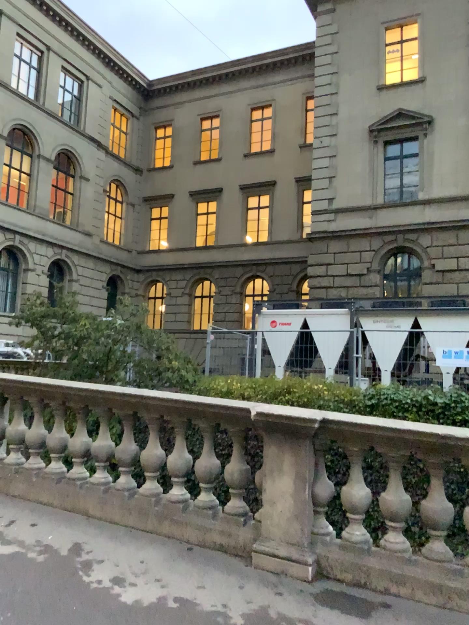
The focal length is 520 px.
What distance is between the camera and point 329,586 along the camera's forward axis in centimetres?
330

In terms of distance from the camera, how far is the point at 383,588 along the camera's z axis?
325 cm

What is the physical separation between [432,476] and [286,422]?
976 millimetres

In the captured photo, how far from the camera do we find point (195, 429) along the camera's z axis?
4.09m

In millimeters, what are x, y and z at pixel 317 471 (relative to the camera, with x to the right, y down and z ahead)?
(579, 1141, 3590)

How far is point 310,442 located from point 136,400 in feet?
4.82

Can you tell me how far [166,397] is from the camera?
13.5ft

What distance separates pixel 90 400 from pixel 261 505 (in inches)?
68.9

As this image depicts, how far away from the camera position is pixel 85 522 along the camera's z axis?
4059 millimetres

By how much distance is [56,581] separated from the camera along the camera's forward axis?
311cm

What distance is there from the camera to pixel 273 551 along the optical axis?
348 cm

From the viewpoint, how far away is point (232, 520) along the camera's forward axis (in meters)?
3.81

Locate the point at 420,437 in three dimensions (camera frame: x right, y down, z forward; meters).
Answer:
(1.16, 0.82, 3.25)

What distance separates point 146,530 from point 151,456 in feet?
1.77

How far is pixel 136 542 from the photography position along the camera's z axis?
375 centimetres

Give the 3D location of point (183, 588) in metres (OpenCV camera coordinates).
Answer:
(-0.30, 1.71, 3.14)
